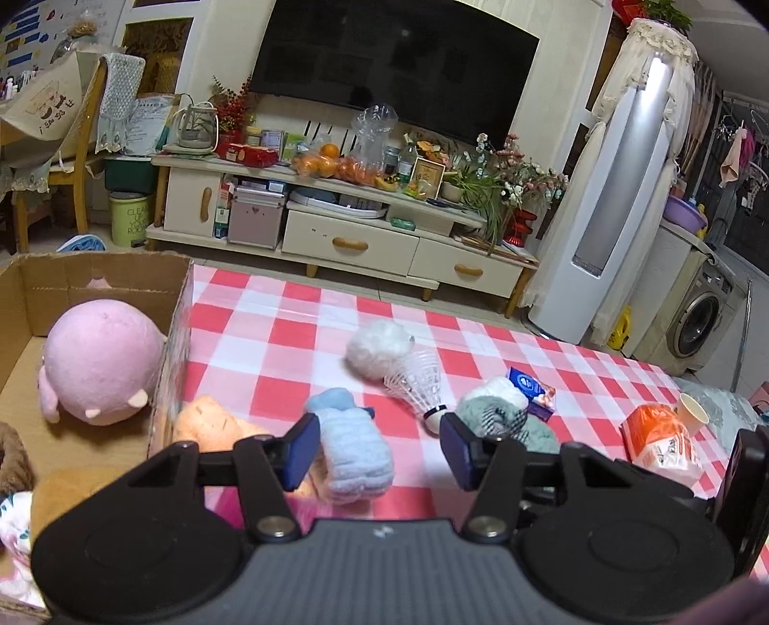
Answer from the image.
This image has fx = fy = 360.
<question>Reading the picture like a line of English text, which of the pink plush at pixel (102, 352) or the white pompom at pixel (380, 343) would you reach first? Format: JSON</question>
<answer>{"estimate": "the pink plush"}</answer>
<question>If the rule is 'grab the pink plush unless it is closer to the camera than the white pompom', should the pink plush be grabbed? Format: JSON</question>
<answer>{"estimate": "no"}</answer>
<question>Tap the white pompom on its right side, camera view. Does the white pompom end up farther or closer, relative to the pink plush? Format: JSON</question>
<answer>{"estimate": "closer"}</answer>
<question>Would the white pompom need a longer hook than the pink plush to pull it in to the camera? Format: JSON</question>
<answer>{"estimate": "yes"}</answer>
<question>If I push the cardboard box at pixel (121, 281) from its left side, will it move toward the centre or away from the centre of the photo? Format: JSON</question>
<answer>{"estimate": "toward the centre"}</answer>
